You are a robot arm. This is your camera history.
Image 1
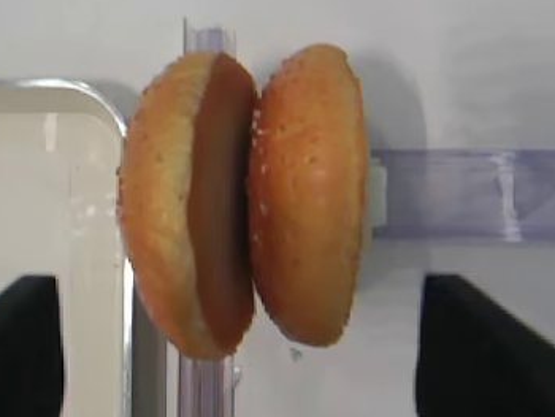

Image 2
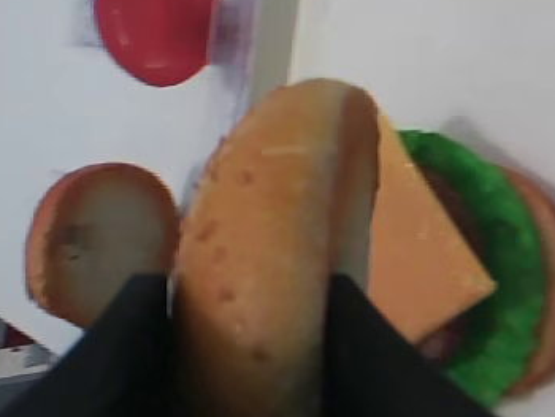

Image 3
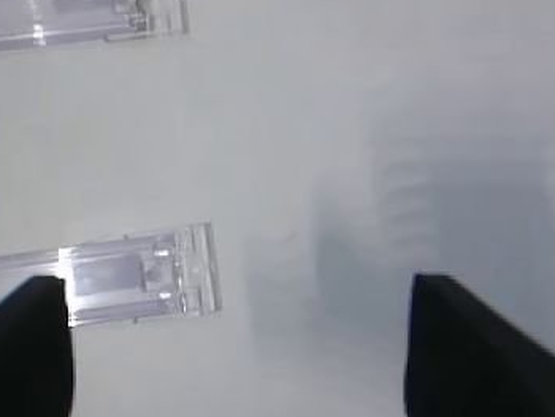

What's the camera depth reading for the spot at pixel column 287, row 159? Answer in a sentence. The camera is 34.3 centimetres from the spot at pixel column 287, row 159.
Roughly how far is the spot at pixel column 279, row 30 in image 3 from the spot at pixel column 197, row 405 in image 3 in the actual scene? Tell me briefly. Somewhere around 16.9 centimetres.
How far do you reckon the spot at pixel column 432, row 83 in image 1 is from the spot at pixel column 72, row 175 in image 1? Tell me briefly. 14.8 centimetres
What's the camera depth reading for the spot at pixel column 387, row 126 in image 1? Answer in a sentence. I'd estimate 29.8 centimetres.
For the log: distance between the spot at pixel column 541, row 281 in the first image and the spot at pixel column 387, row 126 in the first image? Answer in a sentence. I get 8.0 centimetres.
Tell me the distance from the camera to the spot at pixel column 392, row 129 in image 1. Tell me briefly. Depth: 29.7 centimetres.
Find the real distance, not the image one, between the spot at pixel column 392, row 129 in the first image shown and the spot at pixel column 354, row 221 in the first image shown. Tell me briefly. Around 9.8 centimetres.
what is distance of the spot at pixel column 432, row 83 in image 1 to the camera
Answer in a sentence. It's about 29.5 centimetres away.
